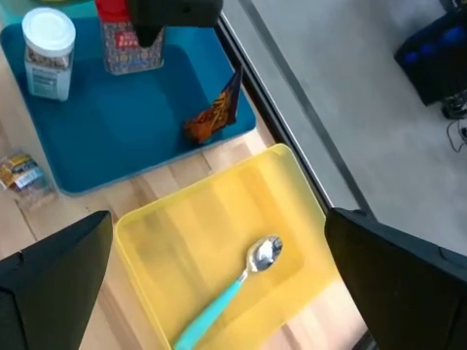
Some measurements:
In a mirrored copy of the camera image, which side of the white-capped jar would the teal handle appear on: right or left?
Left
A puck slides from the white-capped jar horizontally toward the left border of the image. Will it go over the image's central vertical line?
No
